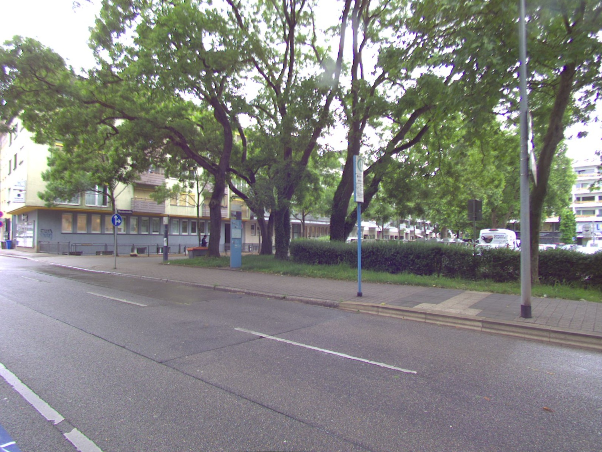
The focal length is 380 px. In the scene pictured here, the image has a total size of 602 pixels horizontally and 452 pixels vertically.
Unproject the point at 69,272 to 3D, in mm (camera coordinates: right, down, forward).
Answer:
(-10738, 2080, 16695)

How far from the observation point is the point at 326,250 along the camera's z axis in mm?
16386

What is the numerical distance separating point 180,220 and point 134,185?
1202cm

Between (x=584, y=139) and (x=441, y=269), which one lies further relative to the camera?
(x=584, y=139)

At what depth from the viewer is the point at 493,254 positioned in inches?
504

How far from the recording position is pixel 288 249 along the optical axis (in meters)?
20.6

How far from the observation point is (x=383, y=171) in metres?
22.0

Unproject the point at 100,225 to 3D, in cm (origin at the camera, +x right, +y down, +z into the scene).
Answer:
(-1939, -10, 3503)

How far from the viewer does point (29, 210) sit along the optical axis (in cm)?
3048

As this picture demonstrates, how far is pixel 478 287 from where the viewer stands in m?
10.6

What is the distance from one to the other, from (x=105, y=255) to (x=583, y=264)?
29.2 metres

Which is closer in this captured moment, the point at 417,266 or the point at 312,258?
the point at 417,266

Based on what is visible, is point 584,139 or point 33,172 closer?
point 584,139

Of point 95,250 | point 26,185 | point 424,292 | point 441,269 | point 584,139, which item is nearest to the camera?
point 424,292

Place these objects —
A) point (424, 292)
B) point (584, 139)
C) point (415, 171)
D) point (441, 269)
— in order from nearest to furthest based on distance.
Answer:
point (424, 292) < point (441, 269) < point (584, 139) < point (415, 171)

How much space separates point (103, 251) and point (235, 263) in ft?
80.5

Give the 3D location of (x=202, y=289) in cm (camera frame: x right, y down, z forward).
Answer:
(-311, 194, 1165)

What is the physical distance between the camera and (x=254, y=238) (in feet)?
173

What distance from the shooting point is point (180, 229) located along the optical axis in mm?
42484

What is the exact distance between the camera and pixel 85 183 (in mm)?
24203

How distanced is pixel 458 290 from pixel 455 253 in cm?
356

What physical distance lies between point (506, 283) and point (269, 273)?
789 cm

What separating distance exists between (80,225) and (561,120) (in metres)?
35.7
